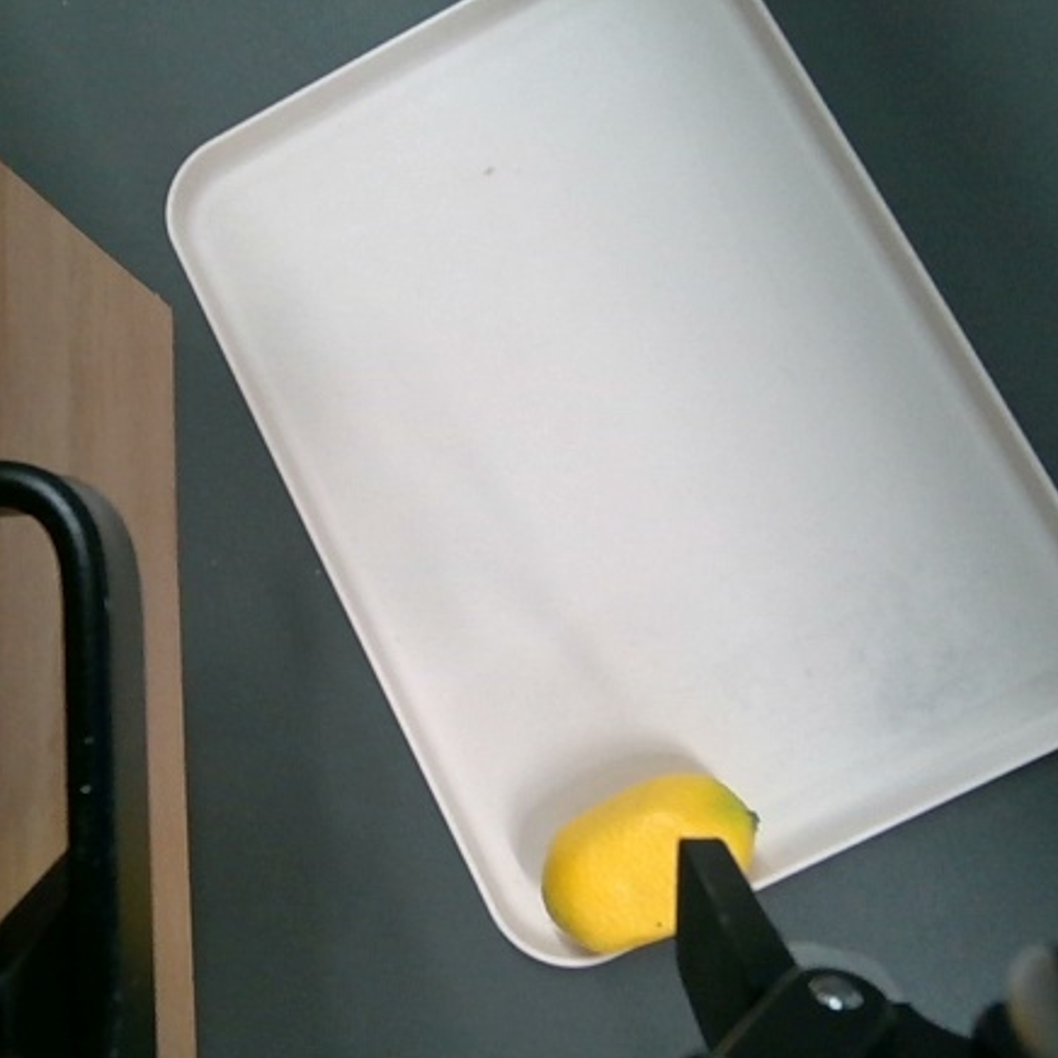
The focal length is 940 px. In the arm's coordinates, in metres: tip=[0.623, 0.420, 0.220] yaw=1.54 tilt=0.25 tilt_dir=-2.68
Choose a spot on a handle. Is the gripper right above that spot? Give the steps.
Handle: at (95, 729)
Spot straight below the gripper: (501, 715)
Offset right in the picture: about -0.034 m
Offset up in the picture: about 0.024 m
Picture right, in the arm's axes = (cos(yaw), sin(yaw)) = (cos(1.54), sin(1.54)) = (0.031, 1.000)
Picture up, in the arm's axes = (-sin(yaw), cos(yaw)) = (-1.000, 0.031)
Move = offset right * picture right + offset up * picture up = -0.034 * (0.031, 1.000) + 0.024 * (-1.000, 0.031) = (-0.025, -0.033) m
New position = tip + move = (0.623, 0.420) + (-0.025, -0.033) = (0.598, 0.387) m
Length of the move = sqrt((-0.025)^2 + (-0.033)^2) = 0.041 m
Lined up (within 0.02 m)? 0.041 >= 0.02, so no
